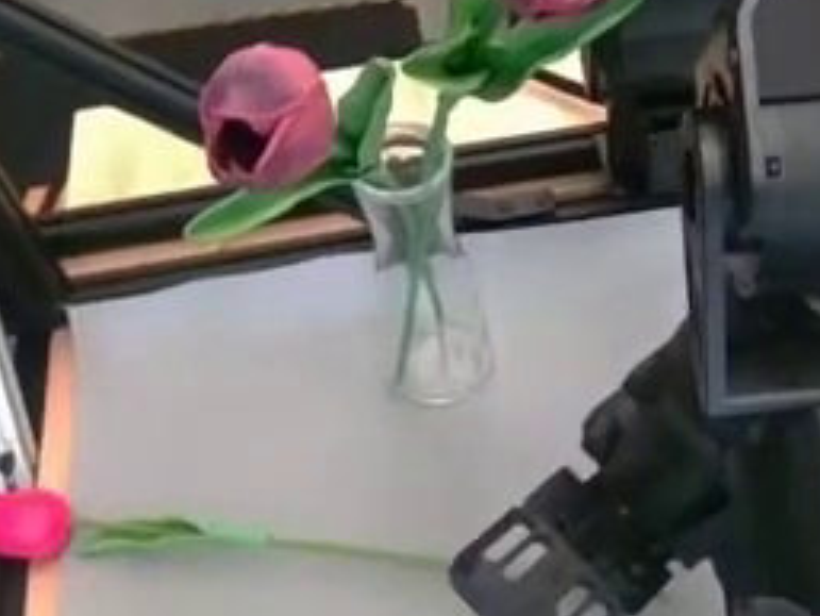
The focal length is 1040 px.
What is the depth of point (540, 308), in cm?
56.3
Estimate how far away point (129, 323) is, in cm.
56.9
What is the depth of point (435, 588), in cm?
48.0
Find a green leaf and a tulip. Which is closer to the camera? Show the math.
Green leaf: at (544, 46), depth ≈ 30.2 cm
Tulip: at (269, 110), depth ≈ 24.3 cm
Depths: 24.3 < 30.2
Closer to the camera: tulip
